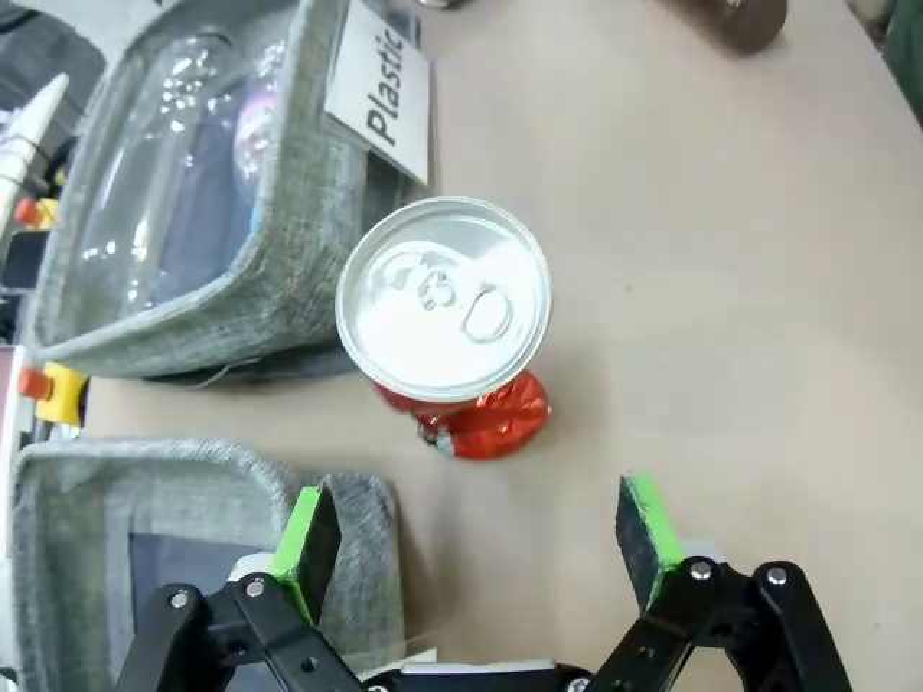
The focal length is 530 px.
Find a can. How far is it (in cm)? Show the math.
Location: (443, 289)
Opposite edges: (347, 352), (548, 276)
Size in pixels = √((548 - 347)² + (352 - 276)²) = 215 px
True size ≈ 5.0 cm
Depth = focal length · true size / size in pixels = 530 · 5.0 / 215 = 12.3 cm
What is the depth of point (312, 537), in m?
0.117
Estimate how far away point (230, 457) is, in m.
0.167
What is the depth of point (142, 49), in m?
0.320
